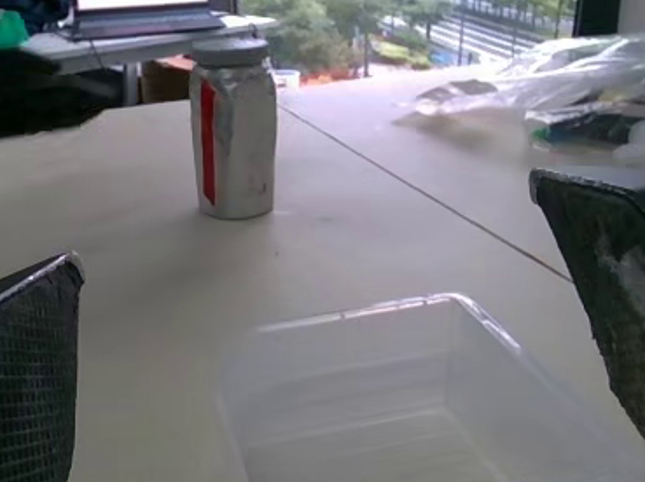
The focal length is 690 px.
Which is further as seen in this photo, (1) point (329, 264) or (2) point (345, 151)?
(2) point (345, 151)

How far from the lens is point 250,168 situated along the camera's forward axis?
444 millimetres

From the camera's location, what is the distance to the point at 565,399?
25.6cm

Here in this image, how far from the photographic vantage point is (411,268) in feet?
1.284

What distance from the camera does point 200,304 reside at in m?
0.351

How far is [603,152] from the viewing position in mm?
563

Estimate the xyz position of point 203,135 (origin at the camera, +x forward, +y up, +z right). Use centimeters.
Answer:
(44.2, 7.0, -7.8)

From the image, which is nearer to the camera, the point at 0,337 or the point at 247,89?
the point at 0,337

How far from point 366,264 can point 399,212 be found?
7.6 centimetres

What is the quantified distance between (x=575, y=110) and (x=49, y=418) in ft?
1.860

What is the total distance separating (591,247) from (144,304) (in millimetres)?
287

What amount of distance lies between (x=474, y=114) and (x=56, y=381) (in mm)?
623

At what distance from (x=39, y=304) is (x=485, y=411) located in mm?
214

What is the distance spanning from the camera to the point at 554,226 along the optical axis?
0.102 metres

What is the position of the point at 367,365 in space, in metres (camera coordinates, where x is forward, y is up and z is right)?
(0.277, -0.049, 0.017)

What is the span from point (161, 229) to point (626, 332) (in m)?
0.374

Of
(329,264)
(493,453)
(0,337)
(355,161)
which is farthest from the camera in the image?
(355,161)

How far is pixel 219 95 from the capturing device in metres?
0.432

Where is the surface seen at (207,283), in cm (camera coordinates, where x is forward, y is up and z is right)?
(37.0, -2.3, -6.3)

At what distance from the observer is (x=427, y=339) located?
0.289 m

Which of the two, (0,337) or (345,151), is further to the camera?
(345,151)

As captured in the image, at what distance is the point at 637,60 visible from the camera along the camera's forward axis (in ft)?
2.029

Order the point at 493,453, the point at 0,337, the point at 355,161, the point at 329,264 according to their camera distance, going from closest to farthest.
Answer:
the point at 0,337 < the point at 493,453 < the point at 329,264 < the point at 355,161
